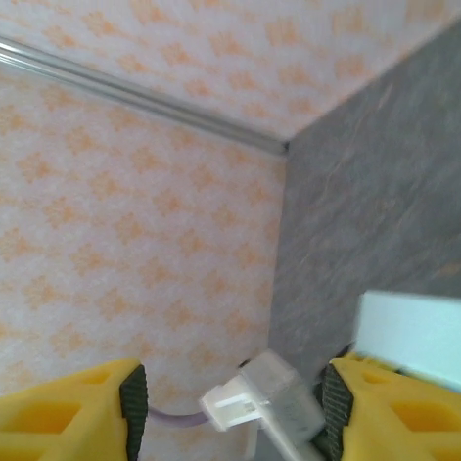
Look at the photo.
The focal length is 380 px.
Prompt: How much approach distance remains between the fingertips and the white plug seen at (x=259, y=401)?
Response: 7.5 cm

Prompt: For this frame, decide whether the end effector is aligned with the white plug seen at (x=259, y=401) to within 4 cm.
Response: no

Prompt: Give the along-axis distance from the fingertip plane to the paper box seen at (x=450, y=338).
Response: 7.7 cm

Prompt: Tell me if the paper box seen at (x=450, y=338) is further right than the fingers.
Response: yes

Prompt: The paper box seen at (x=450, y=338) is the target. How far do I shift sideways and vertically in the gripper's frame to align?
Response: 10.6 cm to the right and 5.6 cm down

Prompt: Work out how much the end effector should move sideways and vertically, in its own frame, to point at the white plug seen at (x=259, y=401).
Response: 1.3 cm to the right and 9.9 cm down

